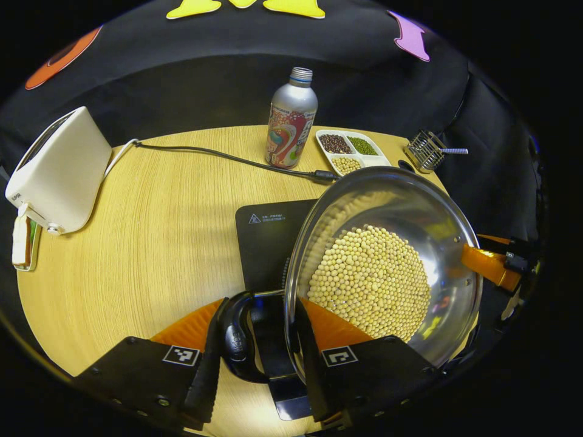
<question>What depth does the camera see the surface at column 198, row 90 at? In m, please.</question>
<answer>The surface at column 198, row 90 sits about 0.268m away.</answer>
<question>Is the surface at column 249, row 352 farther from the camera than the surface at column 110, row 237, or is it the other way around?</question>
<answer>Farther: the surface at column 110, row 237</answer>
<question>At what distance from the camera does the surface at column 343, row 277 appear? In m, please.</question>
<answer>0.184m, roughly.</answer>
